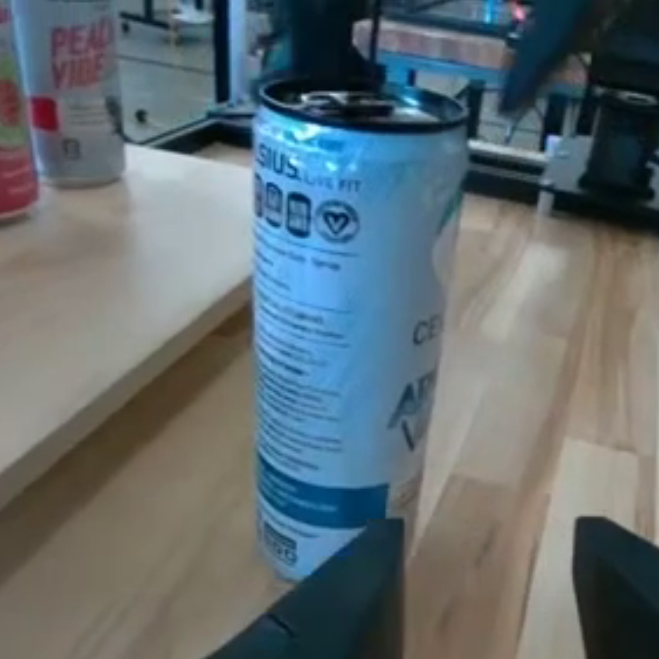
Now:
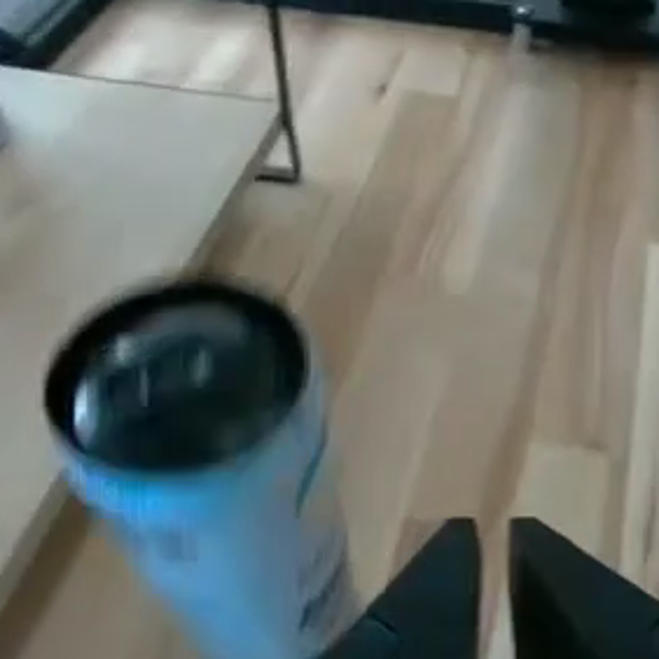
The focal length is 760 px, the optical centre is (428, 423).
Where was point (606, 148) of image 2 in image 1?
[618, 275]
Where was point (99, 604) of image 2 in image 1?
[149, 498]
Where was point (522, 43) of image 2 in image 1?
[546, 204]
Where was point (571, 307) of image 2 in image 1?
[596, 360]
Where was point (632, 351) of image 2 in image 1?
[652, 393]
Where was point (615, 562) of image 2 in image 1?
[651, 526]
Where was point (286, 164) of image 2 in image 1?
hidden
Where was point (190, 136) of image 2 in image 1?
hidden
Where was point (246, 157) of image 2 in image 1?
hidden
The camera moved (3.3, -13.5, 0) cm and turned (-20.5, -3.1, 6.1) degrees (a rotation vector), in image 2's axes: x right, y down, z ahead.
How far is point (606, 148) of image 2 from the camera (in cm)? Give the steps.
Same point in image 1: (618, 275)
Lens distortion: small
With the camera's turn undone = (618, 275) rotated by (20.5, 3.1, -6.1) degrees = (661, -75)
Disparity in y = -75 - 148 = -223 px
Pixels from centre = -75 - 423 = -498 px
Depth = (focal length * move down - pixels from centre * move ahead) / disparity = (760 * (-13.5) - (-498) * 0) / (-223) = (-10260 - 0) / (-223) = -10260 / (-223) = 46.0 cm
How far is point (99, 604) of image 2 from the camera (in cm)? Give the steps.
Same point in image 1: (149, 498)
Lens distortion: small
With the camera's turn undone = (149, 498) rotated by (20.5, 3.1, -6.1) degrees = (184, 251)
Disparity in y = 251 - 604 = -353 px
Pixels from centre = 251 - 423 = -172 px
Depth = (focal length * move down - pixels from centre * move ahead) / disparity = (760 * (-13.5) - (-172) * 0) / (-353) = (-10260 - 0) / (-353) = -10260 / (-353) = 29.1 cm
